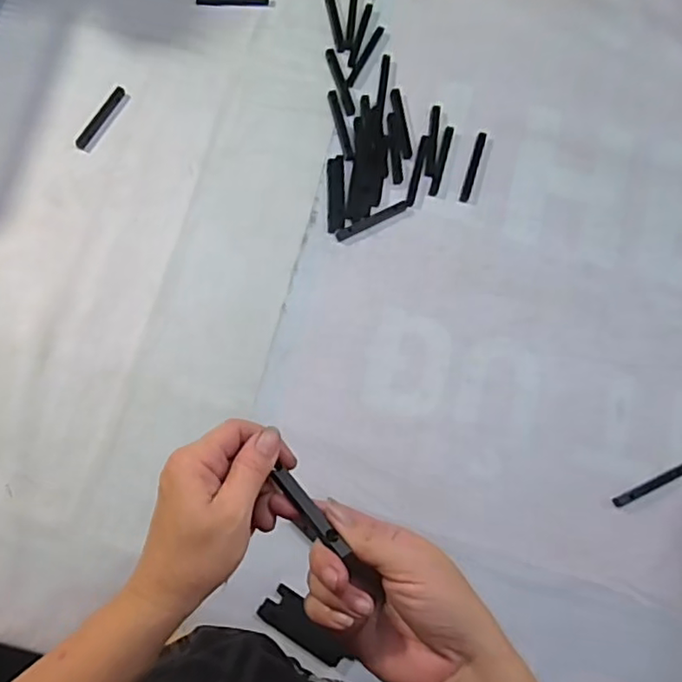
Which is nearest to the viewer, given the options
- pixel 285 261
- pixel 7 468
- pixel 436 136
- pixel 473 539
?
pixel 7 468

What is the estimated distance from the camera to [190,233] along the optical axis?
576mm

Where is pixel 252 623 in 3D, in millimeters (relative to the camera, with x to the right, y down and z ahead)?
(-73, 232, 463)

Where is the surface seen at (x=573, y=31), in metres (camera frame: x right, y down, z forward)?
(0.231, -0.322, 0.750)

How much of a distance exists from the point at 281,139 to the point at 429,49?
7.78 inches

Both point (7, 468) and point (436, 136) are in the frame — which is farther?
point (436, 136)

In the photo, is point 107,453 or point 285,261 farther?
point 285,261

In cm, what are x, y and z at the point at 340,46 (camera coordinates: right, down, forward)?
(-1.1, -30.3, 68.0)

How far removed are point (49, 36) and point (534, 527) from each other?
672 millimetres

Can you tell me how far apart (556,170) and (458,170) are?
0.10m

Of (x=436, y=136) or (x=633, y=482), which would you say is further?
(x=436, y=136)

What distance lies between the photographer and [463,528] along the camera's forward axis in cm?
53.6

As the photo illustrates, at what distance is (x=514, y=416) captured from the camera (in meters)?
0.58

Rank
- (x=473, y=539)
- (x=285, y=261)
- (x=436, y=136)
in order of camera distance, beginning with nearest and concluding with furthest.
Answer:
(x=473, y=539) < (x=285, y=261) < (x=436, y=136)

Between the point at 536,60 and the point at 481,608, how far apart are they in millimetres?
604

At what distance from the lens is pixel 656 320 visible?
0.65 m

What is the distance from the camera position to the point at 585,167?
0.69m

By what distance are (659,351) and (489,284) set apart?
169 millimetres

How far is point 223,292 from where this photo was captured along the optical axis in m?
0.56

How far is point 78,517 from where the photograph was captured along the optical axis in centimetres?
45.8

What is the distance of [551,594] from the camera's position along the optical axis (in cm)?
53.8

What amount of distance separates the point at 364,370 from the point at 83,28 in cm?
45.9

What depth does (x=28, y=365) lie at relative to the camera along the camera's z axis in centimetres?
49.2
